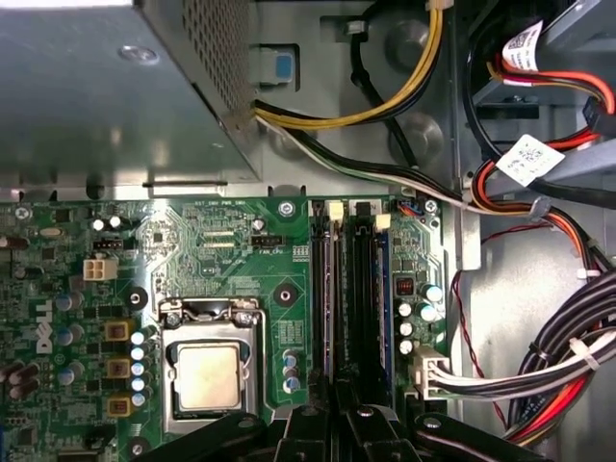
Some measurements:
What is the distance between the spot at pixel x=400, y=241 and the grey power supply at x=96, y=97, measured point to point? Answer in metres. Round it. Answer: 0.15m
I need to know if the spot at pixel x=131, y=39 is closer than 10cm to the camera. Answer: yes
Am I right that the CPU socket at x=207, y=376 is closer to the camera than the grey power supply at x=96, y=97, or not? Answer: no
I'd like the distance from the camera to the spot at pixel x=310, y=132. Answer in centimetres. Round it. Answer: 20cm
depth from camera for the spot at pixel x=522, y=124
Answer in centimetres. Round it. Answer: 20cm
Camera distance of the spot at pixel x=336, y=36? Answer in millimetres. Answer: 206mm
